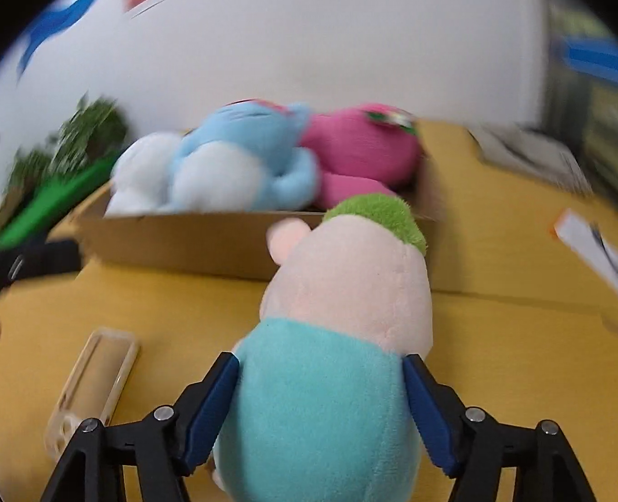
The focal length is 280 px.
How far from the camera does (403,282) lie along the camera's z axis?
13.2 centimetres

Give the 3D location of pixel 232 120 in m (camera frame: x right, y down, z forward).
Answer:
(-0.079, -0.138, 0.262)

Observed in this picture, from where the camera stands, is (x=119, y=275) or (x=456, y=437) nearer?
(x=456, y=437)

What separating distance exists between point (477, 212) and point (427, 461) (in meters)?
0.331

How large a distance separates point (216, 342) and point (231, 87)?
985 mm

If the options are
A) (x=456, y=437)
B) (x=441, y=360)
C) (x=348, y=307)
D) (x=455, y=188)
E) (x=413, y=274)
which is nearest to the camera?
(x=456, y=437)

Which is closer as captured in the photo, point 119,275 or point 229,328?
point 229,328

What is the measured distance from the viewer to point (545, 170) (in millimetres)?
430

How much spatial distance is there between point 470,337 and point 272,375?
0.182m

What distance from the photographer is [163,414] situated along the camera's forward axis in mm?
67

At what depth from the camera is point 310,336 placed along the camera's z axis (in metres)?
0.106

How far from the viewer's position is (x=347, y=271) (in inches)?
5.04

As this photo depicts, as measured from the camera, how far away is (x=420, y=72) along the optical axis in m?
0.711

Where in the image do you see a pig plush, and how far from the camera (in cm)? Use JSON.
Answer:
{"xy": [329, 368], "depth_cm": 9.5}

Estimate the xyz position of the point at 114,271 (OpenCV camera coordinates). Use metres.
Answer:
(-0.275, 0.021, 0.324)

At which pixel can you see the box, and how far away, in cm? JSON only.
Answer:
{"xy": [190, 240], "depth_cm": 25.5}

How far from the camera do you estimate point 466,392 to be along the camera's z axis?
161 millimetres

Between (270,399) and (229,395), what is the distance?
0.056 feet

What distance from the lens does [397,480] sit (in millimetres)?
76
